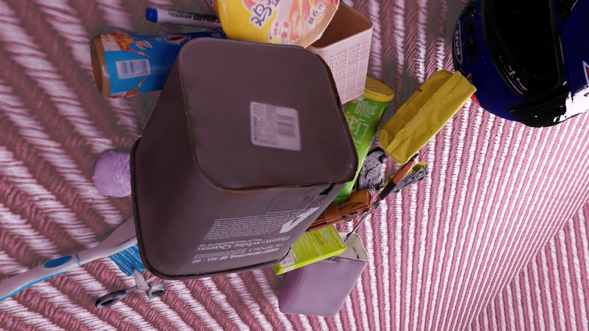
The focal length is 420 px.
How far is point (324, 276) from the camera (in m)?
0.871
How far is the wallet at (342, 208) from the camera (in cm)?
77.4
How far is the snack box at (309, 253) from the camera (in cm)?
81.5
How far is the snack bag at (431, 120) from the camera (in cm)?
72.2
